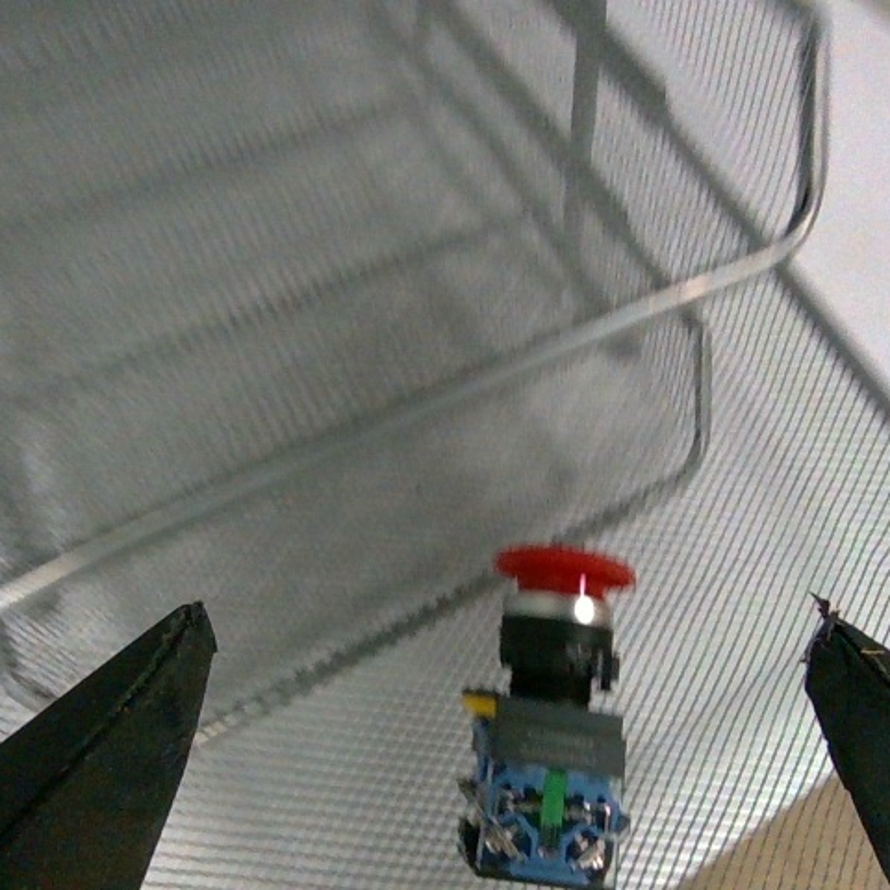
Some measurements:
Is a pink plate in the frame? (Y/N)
N

Point to the button. Answer 'None' if you can't see it.
(557, 744)

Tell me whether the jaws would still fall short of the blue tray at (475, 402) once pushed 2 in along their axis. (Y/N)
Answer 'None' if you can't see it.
None

